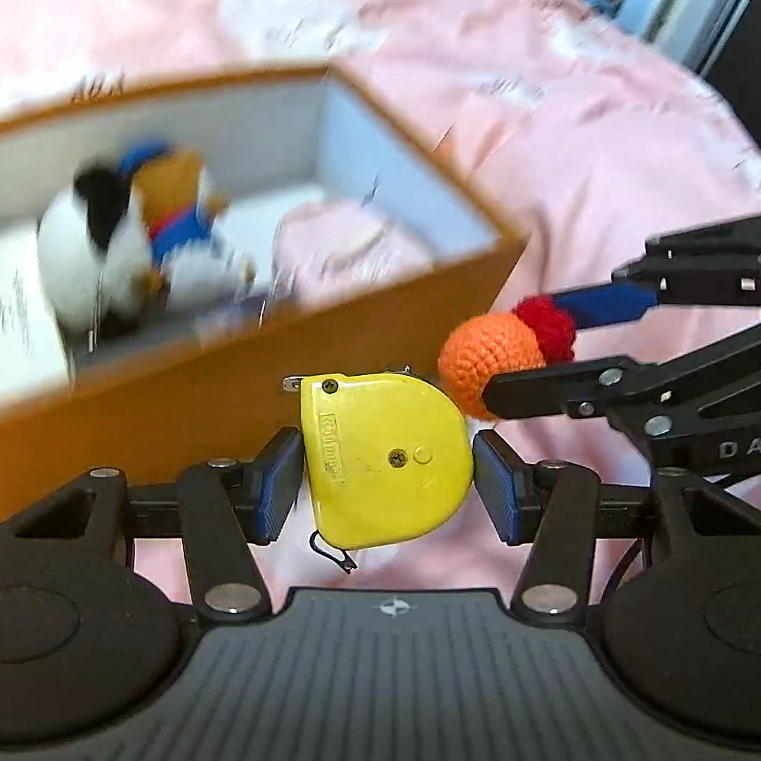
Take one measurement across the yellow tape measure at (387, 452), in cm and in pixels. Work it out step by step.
Actual span ≈ 4.4 cm
Opposite edges: (378, 373), (399, 541)
Apparent span = √((399 - 378)² + (541 - 373)²) = 169 px
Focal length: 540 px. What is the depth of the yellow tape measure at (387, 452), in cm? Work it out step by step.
Distance from the camera = focal length · actual span / apparent span = 540 · 4.4 / 169 = 14.1 cm
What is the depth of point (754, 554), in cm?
6.0
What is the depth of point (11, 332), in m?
0.249
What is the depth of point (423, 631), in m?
0.055
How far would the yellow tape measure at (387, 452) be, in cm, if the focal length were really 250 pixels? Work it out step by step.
Distance from the camera = focal length · actual span / apparent span = 250 · 4.4 / 169 = 6.5 cm
